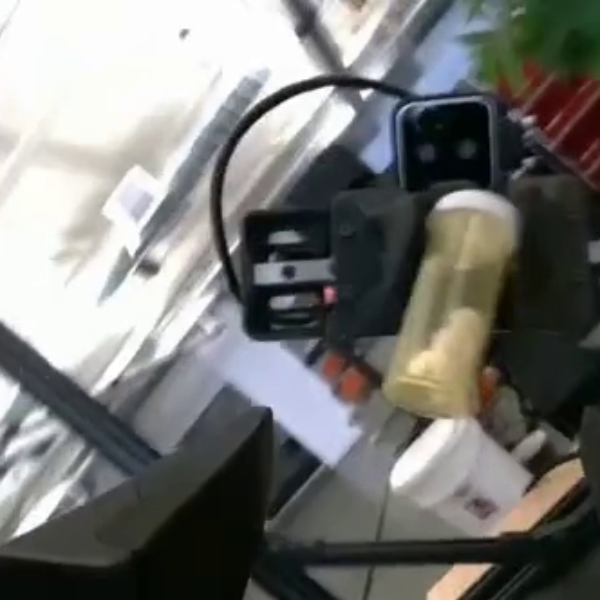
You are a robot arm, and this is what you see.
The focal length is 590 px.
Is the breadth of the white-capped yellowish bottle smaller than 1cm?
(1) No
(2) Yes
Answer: 1
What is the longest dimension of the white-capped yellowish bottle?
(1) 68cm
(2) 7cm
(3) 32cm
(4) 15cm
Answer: 2
